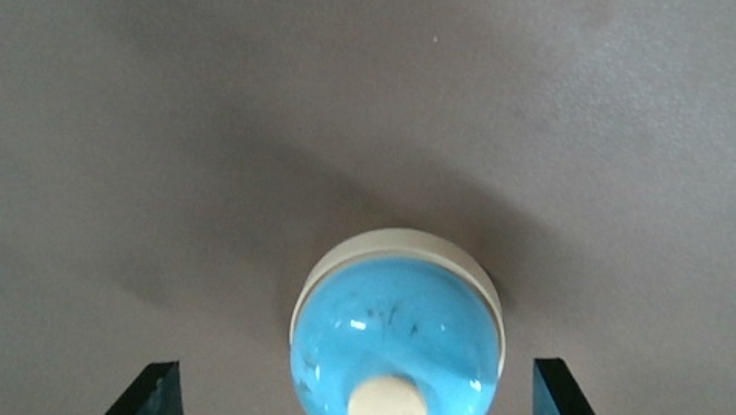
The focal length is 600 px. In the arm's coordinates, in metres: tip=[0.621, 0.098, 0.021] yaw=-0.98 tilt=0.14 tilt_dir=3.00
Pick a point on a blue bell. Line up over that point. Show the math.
Blue bell: pixel (395, 367)
Spot straight below the gripper: (356, 370)
Offset right in the image ≈ 0.012 m
Offset up in the image ≈ 0.010 m
Image right, in the arm's axes = (cos(yaw), sin(yaw)) = (cos(-0.98), sin(-0.98)) = (0.557, -0.830)
Image up, in the arm's axes = (-sin(yaw), cos(yaw)) = (0.830, 0.557)
Move = offset right · image right + offset up · image up = 0.012 · (0.557, -0.830) + 0.010 · (0.830, 0.557) = (0.015, -0.004) m
Goal = tip + move = (0.621, 0.098) + (0.015, -0.004) = (0.636, 0.094) m
Distance to move = √(0.015² + (-0.004)²) = 0.016 m
Lined up already (within 0.02 m)? 0.016 < 0.02, so yes
